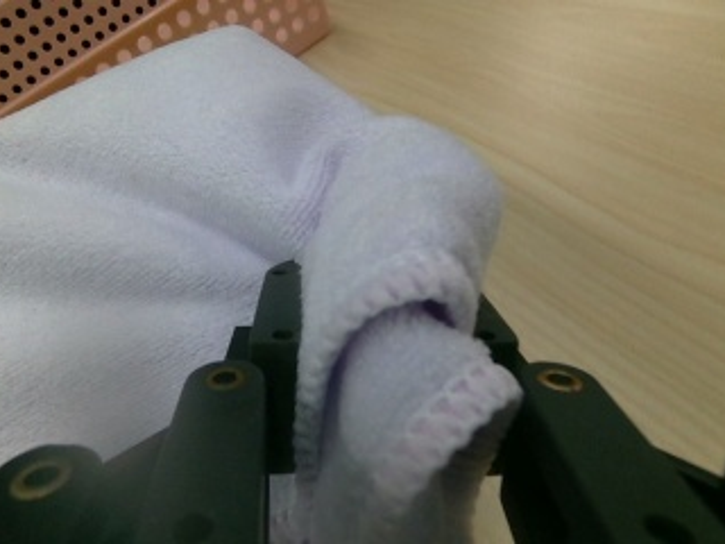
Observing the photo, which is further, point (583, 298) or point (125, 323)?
point (583, 298)

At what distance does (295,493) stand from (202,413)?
0.093ft

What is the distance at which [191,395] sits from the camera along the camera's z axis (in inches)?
2.60

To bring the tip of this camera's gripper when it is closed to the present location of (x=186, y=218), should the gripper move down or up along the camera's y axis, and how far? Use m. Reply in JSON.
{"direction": "up", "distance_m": 0.021}

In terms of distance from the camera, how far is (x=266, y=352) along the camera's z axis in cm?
7.7

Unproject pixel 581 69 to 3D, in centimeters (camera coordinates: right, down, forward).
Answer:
(12.3, -11.5, 29.0)

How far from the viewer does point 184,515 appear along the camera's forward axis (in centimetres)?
4.8

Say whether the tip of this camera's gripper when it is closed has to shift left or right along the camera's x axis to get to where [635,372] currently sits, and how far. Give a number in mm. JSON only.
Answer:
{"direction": "right", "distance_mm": 101}

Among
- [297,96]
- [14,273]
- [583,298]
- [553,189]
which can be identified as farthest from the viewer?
[553,189]

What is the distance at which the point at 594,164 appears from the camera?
24.8cm

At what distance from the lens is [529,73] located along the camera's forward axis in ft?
0.98

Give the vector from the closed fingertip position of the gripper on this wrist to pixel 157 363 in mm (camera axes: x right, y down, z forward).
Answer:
(-51, 17, 9)

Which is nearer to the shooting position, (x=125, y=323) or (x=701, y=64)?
(x=125, y=323)

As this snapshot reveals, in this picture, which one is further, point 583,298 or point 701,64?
point 701,64

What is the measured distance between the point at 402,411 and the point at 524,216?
0.19 meters

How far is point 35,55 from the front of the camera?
419mm

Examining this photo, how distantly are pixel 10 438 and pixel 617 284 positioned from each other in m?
0.21

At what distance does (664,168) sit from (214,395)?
0.24 meters

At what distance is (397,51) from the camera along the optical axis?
34.5 centimetres

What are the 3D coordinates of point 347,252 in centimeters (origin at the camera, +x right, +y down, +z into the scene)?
(-0.3, -0.3, 8.3)

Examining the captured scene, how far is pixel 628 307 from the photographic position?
8.02 inches

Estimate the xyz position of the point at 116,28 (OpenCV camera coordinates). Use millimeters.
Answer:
(-232, -230, 443)

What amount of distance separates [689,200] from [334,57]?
0.25 metres

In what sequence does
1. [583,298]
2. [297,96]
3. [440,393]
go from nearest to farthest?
[440,393], [297,96], [583,298]

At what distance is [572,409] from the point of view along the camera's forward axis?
69 mm

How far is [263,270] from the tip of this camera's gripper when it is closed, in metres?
0.03

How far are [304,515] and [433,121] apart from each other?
0.834 ft
